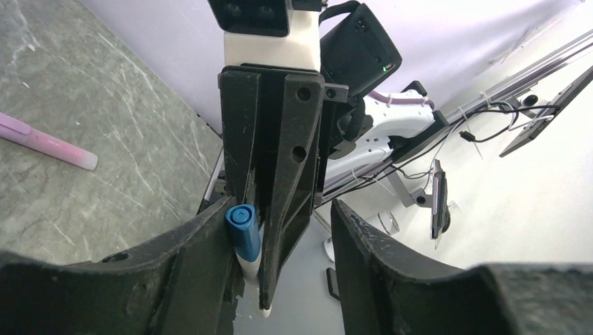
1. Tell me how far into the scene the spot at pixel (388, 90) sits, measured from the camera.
The spot at pixel (388, 90) sits about 75.0 cm away.
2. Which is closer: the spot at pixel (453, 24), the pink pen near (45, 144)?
The closer one is the pink pen near (45, 144).
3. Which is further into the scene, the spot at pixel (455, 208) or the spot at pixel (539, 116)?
The spot at pixel (455, 208) is the farther one.
